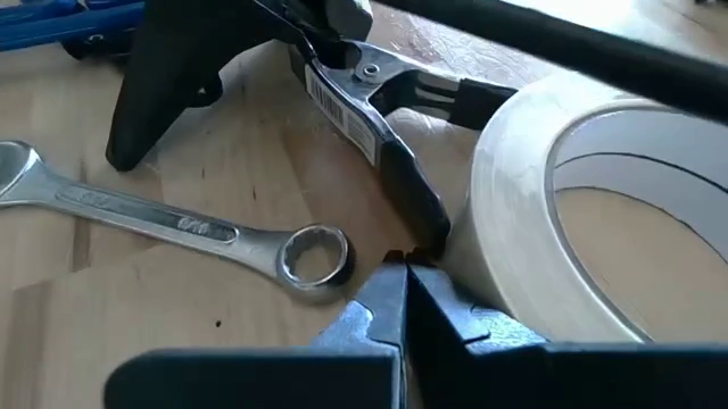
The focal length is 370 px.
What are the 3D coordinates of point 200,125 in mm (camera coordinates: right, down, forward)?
(-65, -31, 141)

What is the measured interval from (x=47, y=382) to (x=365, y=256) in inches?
3.34

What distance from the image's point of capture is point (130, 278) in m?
0.104

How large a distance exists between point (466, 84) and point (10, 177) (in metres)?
0.158

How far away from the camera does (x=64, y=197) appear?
11.6 centimetres

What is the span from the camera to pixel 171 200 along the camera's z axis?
0.397 ft

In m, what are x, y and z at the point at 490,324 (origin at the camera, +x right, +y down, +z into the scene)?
(0.021, 0.021, 0.064)

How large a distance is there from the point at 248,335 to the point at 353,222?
1.79 inches

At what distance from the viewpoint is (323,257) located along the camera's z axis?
0.111 metres

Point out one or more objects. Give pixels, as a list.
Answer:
- white tape roll [592,216]

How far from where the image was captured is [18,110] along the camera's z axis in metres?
0.139

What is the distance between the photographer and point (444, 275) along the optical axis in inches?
3.43

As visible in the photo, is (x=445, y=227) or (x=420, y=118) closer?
(x=445, y=227)

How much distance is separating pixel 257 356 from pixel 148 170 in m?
0.117

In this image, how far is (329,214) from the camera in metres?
0.121

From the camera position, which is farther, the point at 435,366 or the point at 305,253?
the point at 305,253

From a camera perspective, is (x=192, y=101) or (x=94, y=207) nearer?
(x=94, y=207)

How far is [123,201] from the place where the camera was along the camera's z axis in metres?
0.117
